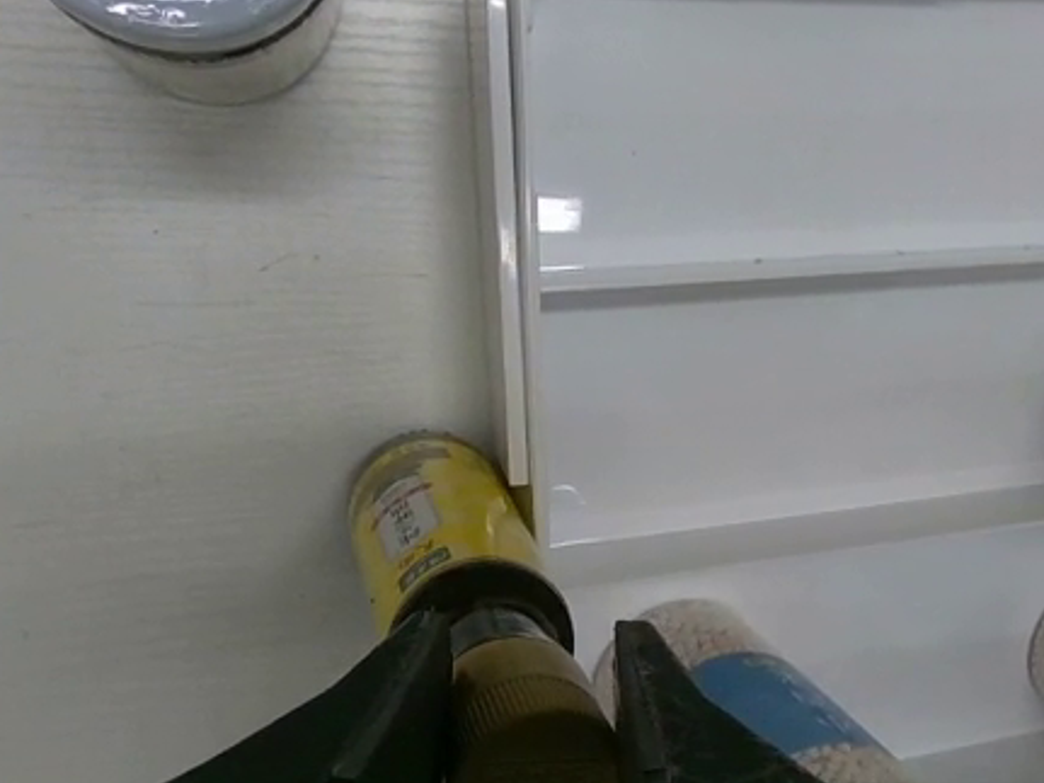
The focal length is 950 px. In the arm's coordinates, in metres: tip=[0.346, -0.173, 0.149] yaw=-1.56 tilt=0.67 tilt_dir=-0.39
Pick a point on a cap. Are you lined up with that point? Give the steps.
Cap: at (531, 767)
Going straight down, the gripper lands at: (531, 639)
Offset right in the image ≈ -0.005 m
Offset up in the image ≈ -0.011 m
Image right, in the arm's axes = (cos(yaw), sin(yaw)) = (cos(-1.56), sin(-1.56)) = (0.011, -1.000)
Image up, in the arm's axes = (-sin(yaw), cos(yaw)) = (1.000, 0.011)
Move = offset right × image right + offset up × image up = -0.005 × (0.011, -1.000) + (-0.011) × (1.000, 0.011) = (-0.011, 0.005) m
Goal = tip + move = (0.346, -0.173) + (-0.011, 0.005) = (0.335, -0.168) m
Distance to move = √((-0.011)² + 0.005²) = 0.012 m
Lined up (within 0.02 m)? 0.012 < 0.02, so yes
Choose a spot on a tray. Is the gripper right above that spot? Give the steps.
Tray: at (817, 195)
Going straight down, the gripper lands at: (531, 639)
Offset right in the image ≈ 0.118 m
Offset up in the image ≈ 0.076 m
Image right, in the arm's axes = (cos(yaw), sin(yaw)) = (cos(-1.56), sin(-1.56)) = (0.011, -1.000)
Image up, in the arm's axes = (-sin(yaw), cos(yaw)) = (1.000, 0.011)
Move = offset right × image right + offset up × image up = 0.118 × (0.011, -1.000) + 0.076 × (1.000, 0.011) = (0.077, -0.117) m
Goal = tip + move = (0.346, -0.173) + (0.077, -0.117) = (0.423, -0.290) m
Distance to move = √(0.077² + (-0.117)²) = 0.140 m
Lined up (within 0.02 m)? 0.140 ≥ 0.02, so no
